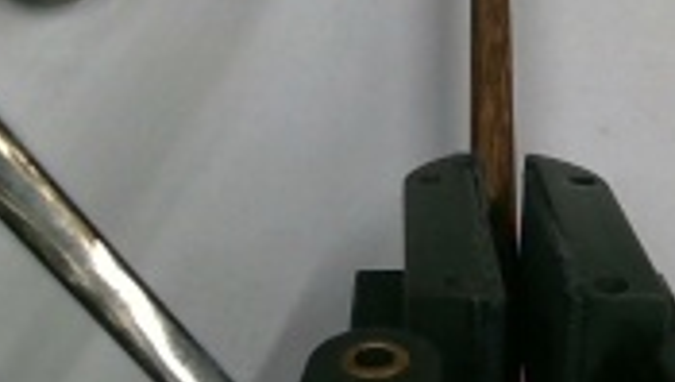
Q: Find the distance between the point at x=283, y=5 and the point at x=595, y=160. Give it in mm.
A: 60 mm.
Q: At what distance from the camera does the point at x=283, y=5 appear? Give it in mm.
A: 147 mm.
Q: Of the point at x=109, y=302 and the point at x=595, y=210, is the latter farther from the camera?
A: Nope.
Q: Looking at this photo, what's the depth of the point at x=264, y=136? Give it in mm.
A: 137 mm.
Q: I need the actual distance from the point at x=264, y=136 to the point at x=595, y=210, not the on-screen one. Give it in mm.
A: 64 mm.
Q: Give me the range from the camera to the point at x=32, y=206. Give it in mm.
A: 136 mm.
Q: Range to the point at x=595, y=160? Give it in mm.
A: 129 mm.
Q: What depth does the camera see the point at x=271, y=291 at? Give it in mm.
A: 127 mm.
